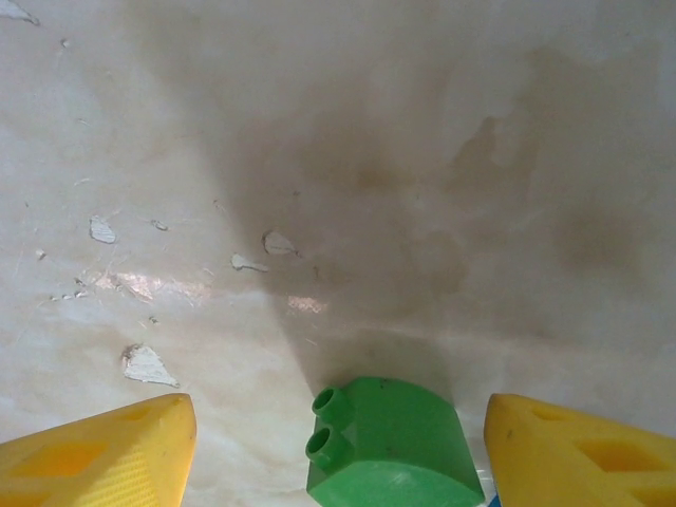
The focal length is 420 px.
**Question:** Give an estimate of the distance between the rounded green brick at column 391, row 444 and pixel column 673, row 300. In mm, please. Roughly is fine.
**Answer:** That's roughly 85 mm.

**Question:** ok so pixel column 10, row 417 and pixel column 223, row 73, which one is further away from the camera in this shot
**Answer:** The farther one is pixel column 10, row 417.

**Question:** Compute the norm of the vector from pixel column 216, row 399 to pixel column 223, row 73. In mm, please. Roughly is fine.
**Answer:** It's about 92 mm.

